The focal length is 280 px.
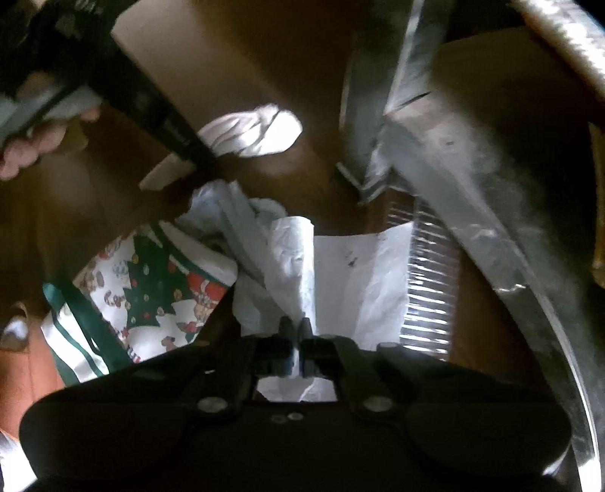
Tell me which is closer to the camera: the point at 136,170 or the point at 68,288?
the point at 68,288

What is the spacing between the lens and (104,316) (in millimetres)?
194

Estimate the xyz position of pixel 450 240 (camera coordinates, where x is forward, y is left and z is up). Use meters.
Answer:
(0.224, -0.137, 0.014)

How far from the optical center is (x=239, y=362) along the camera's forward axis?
7.8 cm

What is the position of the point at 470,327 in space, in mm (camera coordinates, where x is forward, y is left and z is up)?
(206, -152, -62)

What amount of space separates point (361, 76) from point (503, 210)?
98 mm

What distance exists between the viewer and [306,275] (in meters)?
0.144

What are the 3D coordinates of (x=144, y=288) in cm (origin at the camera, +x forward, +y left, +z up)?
(19.5, 11.8, -2.4)

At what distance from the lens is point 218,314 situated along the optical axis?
22.0 cm

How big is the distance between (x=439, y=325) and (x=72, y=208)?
1.338 ft

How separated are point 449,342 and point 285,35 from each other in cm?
41.2

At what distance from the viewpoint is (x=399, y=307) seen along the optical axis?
21.2 centimetres

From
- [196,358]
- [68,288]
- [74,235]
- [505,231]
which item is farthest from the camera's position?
[74,235]

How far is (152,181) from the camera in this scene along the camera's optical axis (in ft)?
0.762

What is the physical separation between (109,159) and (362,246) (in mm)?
299

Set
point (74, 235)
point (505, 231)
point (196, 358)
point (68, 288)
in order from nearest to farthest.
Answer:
point (196, 358), point (505, 231), point (68, 288), point (74, 235)

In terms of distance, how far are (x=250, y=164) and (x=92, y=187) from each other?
19.7cm

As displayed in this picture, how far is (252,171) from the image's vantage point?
0.250 meters

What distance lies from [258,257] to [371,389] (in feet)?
0.464

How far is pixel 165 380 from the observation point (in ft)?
0.207

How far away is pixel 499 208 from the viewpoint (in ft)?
0.367

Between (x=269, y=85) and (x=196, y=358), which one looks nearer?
(x=196, y=358)

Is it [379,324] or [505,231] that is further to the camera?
[379,324]
